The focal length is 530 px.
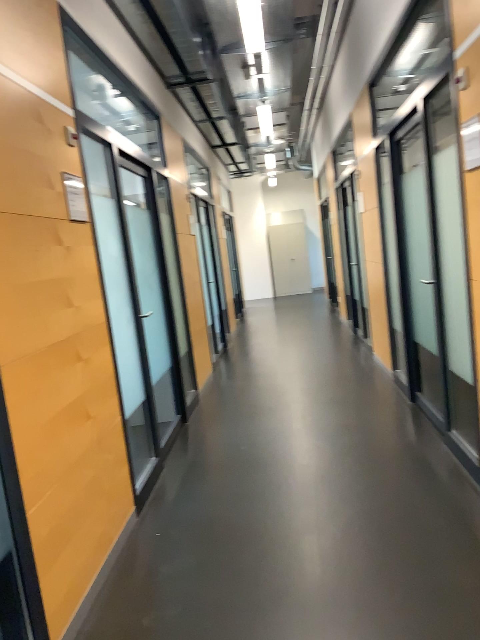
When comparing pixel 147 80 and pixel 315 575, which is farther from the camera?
pixel 147 80

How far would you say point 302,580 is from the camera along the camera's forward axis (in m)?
2.15

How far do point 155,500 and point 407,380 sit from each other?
222 centimetres

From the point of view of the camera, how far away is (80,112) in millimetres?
2691

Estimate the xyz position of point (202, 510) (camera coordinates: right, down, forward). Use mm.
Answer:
(-204, 1019, 2832)

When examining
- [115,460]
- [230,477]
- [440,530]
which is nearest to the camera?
[440,530]

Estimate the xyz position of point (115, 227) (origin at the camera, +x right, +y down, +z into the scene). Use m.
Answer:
(-0.75, -0.54, 3.19)

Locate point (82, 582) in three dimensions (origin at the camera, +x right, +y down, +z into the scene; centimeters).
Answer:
(-63, 105, 213)

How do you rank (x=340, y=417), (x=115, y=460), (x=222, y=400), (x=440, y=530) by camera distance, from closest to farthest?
1. (x=440, y=530)
2. (x=115, y=460)
3. (x=340, y=417)
4. (x=222, y=400)

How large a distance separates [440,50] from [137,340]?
234 cm

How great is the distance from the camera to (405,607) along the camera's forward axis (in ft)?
6.35

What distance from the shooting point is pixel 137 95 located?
13.6 feet

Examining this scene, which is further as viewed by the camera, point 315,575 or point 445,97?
point 445,97

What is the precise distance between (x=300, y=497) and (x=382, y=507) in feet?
1.43

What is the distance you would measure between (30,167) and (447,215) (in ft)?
6.83

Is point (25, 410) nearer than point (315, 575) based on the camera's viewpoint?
Yes

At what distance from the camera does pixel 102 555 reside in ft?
7.70

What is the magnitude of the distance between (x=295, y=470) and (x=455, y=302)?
133 centimetres

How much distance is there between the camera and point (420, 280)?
373 centimetres

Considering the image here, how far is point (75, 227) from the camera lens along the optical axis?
7.97ft

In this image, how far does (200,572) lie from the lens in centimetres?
228

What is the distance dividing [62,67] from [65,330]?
4.16ft

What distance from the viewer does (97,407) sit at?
2484 mm
